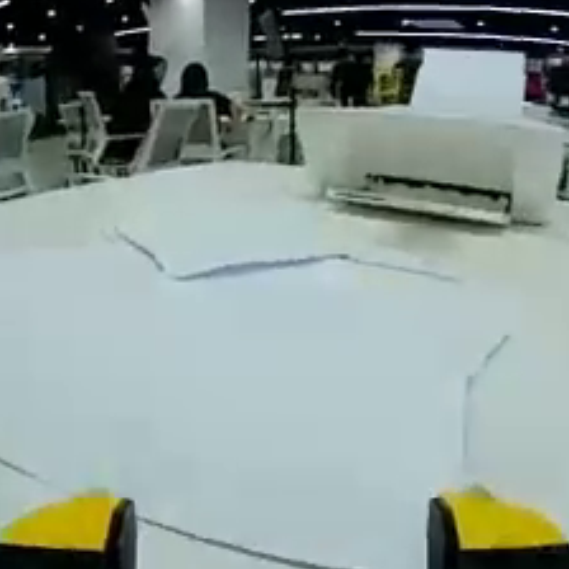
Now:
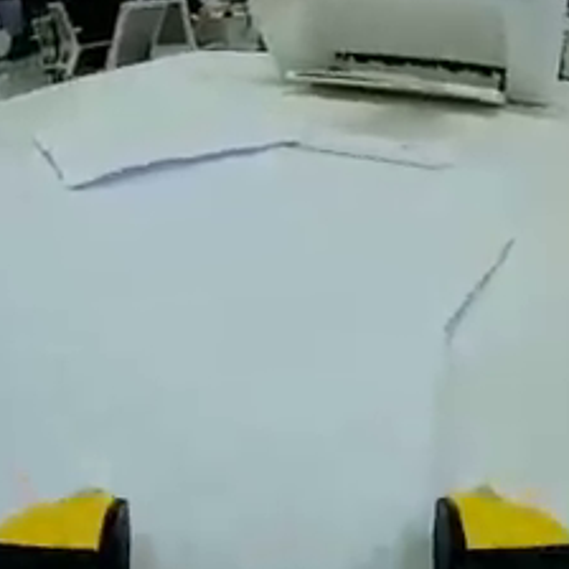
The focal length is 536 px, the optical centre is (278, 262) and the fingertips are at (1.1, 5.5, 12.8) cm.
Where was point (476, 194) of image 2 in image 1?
[482, 299]
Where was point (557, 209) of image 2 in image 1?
[546, 311]
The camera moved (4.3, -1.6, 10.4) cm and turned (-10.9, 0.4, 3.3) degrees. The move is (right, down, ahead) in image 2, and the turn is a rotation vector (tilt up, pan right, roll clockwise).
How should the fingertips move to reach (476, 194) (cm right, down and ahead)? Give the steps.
In image 1: (482, 299)
Lens distortion: small
Without the rotation = (482, 299) rotated by (10.9, -0.4, -3.3) degrees = (478, 185)
Disparity in y = 185 - 194 = -9 px, too small to triangulate
Depth by eye ≈ 32.2 cm
Right of the camera ≈ 12.5 cm
Down from the camera ≈ -4.3 cm
From the fingertips = (right, down, depth) - fingertips = (12.5, -4.3, 32.2) - (1.1, 5.5, 12.8) = (11.4, -9.8, 19.4) cm
Between the fingers? no
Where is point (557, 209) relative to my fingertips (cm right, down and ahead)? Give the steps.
In image 1: (546, 311)
Lens distortion: too large to triangulate
Depth by eye ≈ 29.8 cm
Right of the camera ≈ 17.2 cm
Down from the camera ≈ -3.2 cm
From the fingertips = (right, down, depth) - fingertips = (17.2, -3.2, 29.8) - (1.1, 5.5, 12.8) = (16.1, -8.7, 17.0) cm
Between the fingers? no
